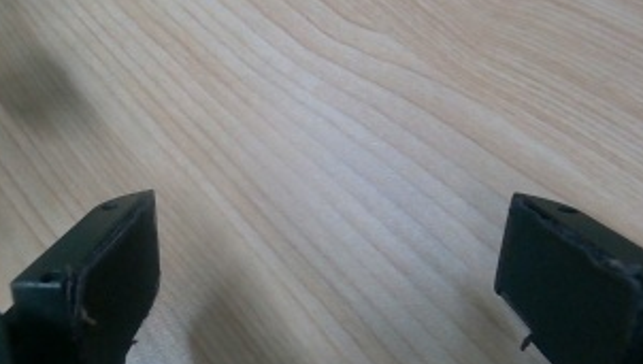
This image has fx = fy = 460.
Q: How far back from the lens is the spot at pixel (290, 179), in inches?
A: 5.1 inches
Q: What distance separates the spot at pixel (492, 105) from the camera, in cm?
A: 14.2 centimetres
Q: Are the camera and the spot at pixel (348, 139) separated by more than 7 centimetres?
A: Yes
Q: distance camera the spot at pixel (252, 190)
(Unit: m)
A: 0.128 metres
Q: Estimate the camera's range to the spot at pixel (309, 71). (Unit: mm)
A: 151 millimetres
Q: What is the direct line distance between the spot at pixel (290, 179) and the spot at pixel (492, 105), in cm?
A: 6.4 centimetres
